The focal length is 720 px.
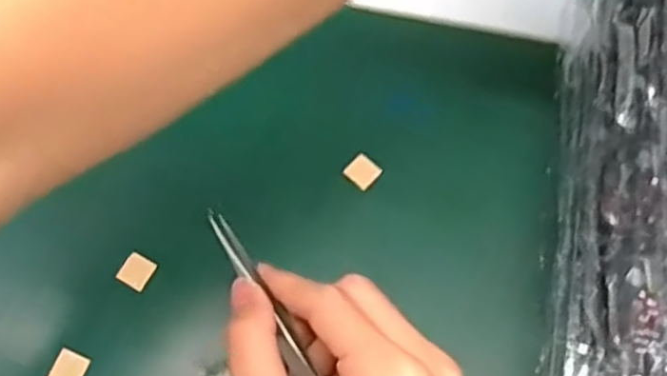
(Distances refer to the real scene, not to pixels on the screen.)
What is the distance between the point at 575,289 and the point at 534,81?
0.403 feet

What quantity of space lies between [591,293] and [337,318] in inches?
4.80

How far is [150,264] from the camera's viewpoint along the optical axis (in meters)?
0.362

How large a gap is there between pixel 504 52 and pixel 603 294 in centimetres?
14.7

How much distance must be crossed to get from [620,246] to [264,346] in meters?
0.161

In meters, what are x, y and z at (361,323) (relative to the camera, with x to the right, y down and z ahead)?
(0.010, 0.051, 0.278)

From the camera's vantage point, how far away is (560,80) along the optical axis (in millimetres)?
395

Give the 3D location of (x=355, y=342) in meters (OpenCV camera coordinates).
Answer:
(0.008, 0.058, 0.274)

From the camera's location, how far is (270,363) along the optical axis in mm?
283

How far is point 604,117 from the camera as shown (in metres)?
0.360

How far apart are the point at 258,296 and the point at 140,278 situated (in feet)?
0.266

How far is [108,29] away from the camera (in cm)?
19.9

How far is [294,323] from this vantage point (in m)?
0.318

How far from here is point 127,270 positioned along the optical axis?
1.181 ft

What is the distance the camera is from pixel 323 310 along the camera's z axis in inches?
11.22

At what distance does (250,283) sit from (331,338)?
0.179 feet

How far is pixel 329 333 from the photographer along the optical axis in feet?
0.919

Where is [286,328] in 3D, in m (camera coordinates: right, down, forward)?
(-0.021, 0.062, 0.318)
